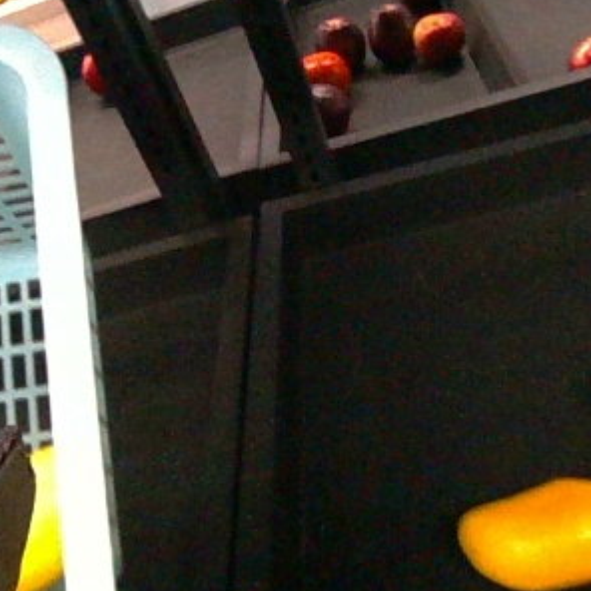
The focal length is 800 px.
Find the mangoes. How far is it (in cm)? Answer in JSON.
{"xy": [564, 532], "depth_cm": 49.3}
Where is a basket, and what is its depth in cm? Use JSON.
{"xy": [64, 382], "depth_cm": 30.7}
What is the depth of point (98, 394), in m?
0.310
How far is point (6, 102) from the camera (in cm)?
36.6
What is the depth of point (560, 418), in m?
0.598
